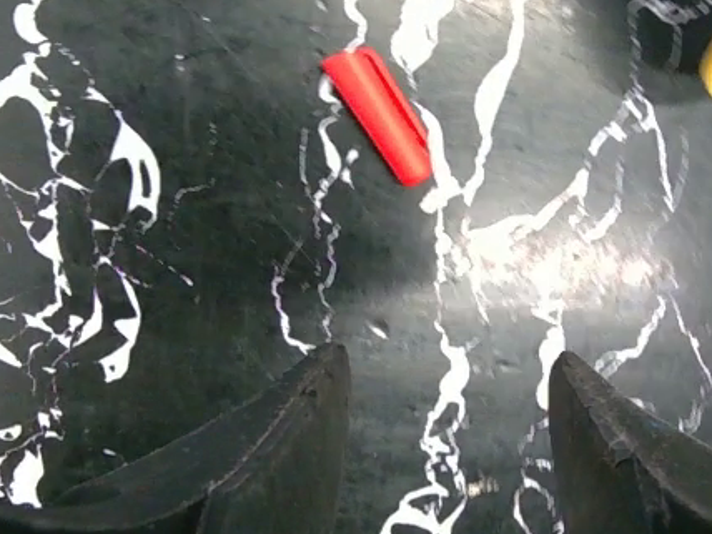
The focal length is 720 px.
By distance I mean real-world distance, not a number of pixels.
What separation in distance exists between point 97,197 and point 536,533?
0.608 ft

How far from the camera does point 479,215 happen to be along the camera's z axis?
8.73 inches

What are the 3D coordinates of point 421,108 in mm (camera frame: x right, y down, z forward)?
(20, -46, 212)

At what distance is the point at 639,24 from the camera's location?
0.679 ft

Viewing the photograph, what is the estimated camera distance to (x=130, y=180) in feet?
0.707

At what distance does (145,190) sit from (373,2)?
84 mm

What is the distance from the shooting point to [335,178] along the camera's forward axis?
0.217 metres

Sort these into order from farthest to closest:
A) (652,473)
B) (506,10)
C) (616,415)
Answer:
(506,10) → (616,415) → (652,473)

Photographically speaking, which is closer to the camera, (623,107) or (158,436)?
(623,107)

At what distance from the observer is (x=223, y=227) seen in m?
0.220

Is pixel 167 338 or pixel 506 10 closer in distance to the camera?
pixel 506 10

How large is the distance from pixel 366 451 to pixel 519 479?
56 millimetres

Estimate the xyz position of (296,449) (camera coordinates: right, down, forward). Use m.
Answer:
(-0.008, 0.026, 0.102)

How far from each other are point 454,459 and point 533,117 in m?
0.118

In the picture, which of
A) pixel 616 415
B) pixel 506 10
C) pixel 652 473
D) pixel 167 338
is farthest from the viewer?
pixel 167 338

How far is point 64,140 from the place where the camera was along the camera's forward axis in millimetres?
212

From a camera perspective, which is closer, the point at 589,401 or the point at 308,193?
the point at 589,401

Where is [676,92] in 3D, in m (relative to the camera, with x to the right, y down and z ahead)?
(0.100, -0.054, 0.213)

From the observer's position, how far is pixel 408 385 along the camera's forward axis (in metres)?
0.236

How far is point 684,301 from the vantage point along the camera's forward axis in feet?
0.761

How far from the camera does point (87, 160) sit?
0.213 m

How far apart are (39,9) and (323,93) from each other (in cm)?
7.6

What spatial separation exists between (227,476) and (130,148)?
14.9 centimetres
